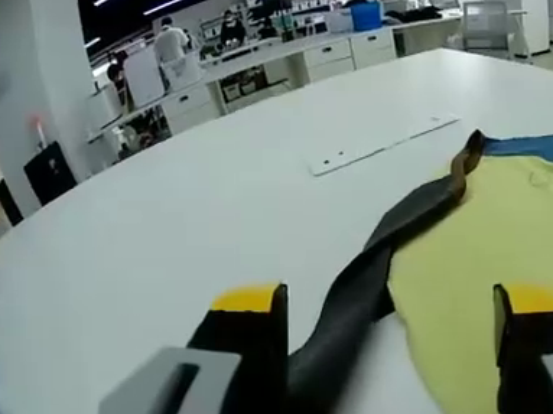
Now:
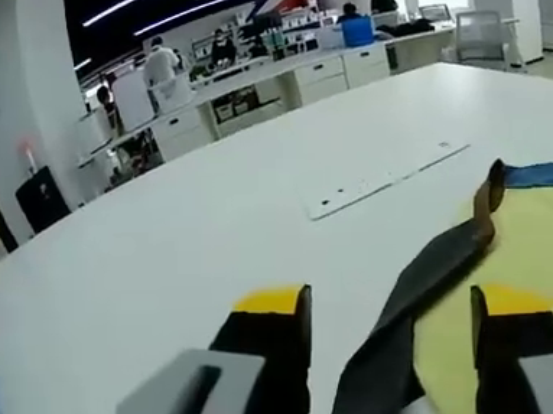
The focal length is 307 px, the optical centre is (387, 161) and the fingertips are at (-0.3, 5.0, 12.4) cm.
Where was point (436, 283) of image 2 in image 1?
[413, 220]
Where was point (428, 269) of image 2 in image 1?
[407, 211]
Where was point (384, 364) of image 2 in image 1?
[364, 280]
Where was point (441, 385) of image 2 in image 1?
[411, 308]
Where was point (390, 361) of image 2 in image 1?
[369, 277]
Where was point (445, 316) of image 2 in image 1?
[420, 249]
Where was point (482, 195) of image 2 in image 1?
[460, 157]
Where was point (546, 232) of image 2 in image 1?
[515, 192]
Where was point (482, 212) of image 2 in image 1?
[457, 170]
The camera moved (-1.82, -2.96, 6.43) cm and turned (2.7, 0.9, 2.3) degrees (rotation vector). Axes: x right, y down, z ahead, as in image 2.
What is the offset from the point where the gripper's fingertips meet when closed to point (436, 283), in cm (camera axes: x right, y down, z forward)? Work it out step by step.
Match in image 1: (413, 220)
Lens distortion: too large to triangulate
Estimated depth ≈ 25.5 cm
Right of the camera ≈ 4.4 cm
Down from the camera ≈ 10.9 cm
From the fingertips = (right, down, depth) - fingertips = (4.4, 10.9, 25.5) - (-0.3, 5.0, 12.4) = (4.7, 5.9, 13.1) cm
Would closing now pinch that exact spot? no
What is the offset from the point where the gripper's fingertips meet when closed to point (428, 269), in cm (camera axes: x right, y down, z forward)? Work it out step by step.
Match in image 1: (407, 211)
Lens distortion: too large to triangulate
Estimated depth ≈ 27.5 cm
Right of the camera ≈ 3.8 cm
Down from the camera ≈ 10.2 cm
From the fingertips = (right, down, depth) - fingertips = (3.8, 10.2, 27.5) - (-0.3, 5.0, 12.4) = (4.1, 5.2, 15.1) cm
Would closing now pinch that exact spot? no
